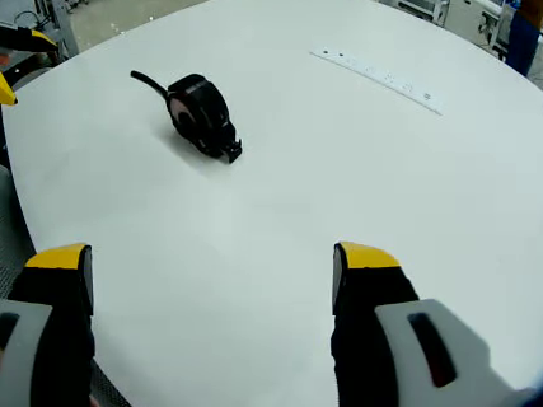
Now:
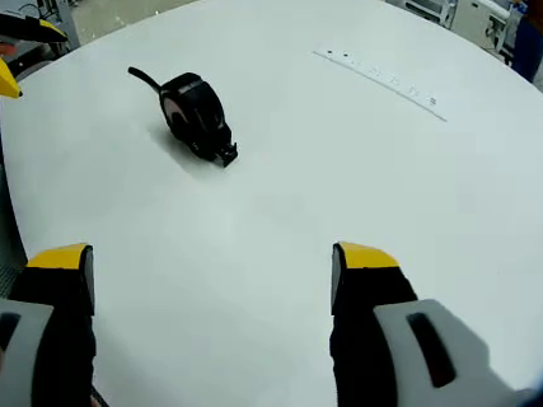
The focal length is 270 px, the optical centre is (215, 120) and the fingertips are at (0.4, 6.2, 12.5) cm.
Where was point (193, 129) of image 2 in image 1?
[200, 127]
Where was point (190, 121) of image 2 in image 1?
[196, 120]
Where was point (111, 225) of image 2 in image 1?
[113, 225]
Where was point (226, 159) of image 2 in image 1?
[231, 156]
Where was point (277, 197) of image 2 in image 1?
[281, 192]
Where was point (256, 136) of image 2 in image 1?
[258, 136]
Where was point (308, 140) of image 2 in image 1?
[308, 137]
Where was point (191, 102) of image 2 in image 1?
[197, 101]
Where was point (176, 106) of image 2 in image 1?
[182, 105]
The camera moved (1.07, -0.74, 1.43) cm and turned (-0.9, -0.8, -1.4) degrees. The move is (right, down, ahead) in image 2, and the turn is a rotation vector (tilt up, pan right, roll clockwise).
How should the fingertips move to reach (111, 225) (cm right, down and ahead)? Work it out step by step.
In image 1: (113, 225)
Lens distortion: too large to triangulate
Depth: about 26.0 cm
Right of the camera: about -11.3 cm
Down from the camera: about 11.4 cm
From the fingertips = (right, down, depth) - fingertips = (-11.3, 11.4, 26.0) - (0.4, 6.2, 12.5) = (-11.7, 5.2, 13.5) cm
Would closing now pinch that exact spot? no
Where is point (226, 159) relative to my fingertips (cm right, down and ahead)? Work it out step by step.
In image 1: (231, 156)
Lens distortion: small
Without the rotation = (231, 156) rotated by (0.9, 0.8, 1.4) degrees = (234, 152)
Disparity in x = 234 - 226 = 8 px, too small to triangulate
Depth: about 30.7 cm
Right of the camera = (x - centre x) * depth / focal length = (226 - 215) * 30.7 / 270 = 1.3 cm
Down from the camera = (y - centre y) * depth / focal length = (159 - 120) * 30.7 / 270 = 4.4 cm
From the fingertips = (right, down, depth) - fingertips = (1.3, 4.4, 30.7) - (0.4, 6.2, 12.5) = (0.9, -1.8, 18.2) cm
Would closing now pinch that exact spot? no
